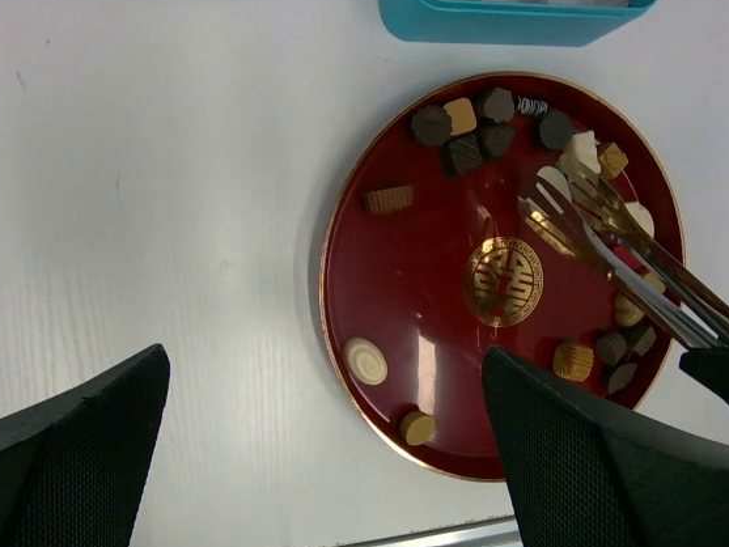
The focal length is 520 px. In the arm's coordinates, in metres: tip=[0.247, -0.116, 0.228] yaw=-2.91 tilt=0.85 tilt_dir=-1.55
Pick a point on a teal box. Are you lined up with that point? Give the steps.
Teal box: at (415, 13)
Where the gripper would land if lowered straight down: (256, 308)
Offset right in the image ≈ 0.098 m
Offset up in the image ≈ 0.190 m
Image right, in the arm's axes = (cos(yaw), sin(yaw)) = (cos(-2.91), sin(-2.91)) = (-0.973, -0.230)
Image up, in the arm's axes = (-sin(yaw), cos(yaw)) = (0.230, -0.973)
Move = offset right × image right + offset up × image up = 0.098 × (-0.973, -0.230) + 0.190 × (0.230, -0.973) = (-0.052, -0.207) m
Target = tip + move = (0.247, -0.116) + (-0.052, -0.207) = (0.195, -0.323) m
Distance to move = √((-0.052)² + (-0.207)²) = 0.213 m
Lined up (within 0.02 m)? 0.213 ≥ 0.02, so no
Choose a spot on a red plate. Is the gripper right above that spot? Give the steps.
Red plate: at (397, 282)
Where the gripper would land if lowered straight down: (256, 308)
Offset right in the image ≈ 0.102 m
Offset up in the image ≈ 0.018 m
Image right, in the arm's axes = (cos(yaw), sin(yaw)) = (cos(-2.91), sin(-2.91)) = (-0.973, -0.230)
Image up, in the arm's axes = (-sin(yaw), cos(yaw)) = (0.230, -0.973)
Move = offset right × image right + offset up × image up = 0.102 × (-0.973, -0.230) + 0.018 × (0.230, -0.973) = (-0.095, -0.041) m
Target = tip + move = (0.247, -0.116) + (-0.095, -0.041) = (0.152, -0.157) m
Distance to move = √((-0.095)² + (-0.041)²) = 0.103 m
Lined up (within 0.02 m)? 0.103 ≥ 0.02, so no
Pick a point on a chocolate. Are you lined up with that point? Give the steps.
Chocolate: at (432, 121)
Where the gripper would land if lowered straight down: (256, 308)
Offset right in the image ≈ 0.119 m
Offset up in the image ≈ 0.128 m
Image right, in the arm's axes = (cos(yaw), sin(yaw)) = (cos(-2.91), sin(-2.91)) = (-0.973, -0.230)
Image up, in the arm's axes = (-sin(yaw), cos(yaw)) = (0.230, -0.973)
Move = offset right × image right + offset up × image up = 0.119 × (-0.973, -0.230) + 0.128 × (0.230, -0.973) = (-0.086, -0.152) m
Target = tip + move = (0.247, -0.116) + (-0.086, -0.152) = (0.161, -0.268) m
Distance to move = √((-0.086)² + (-0.152)²) = 0.175 m
Lined up (within 0.02 m)? 0.175 ≥ 0.02, so no
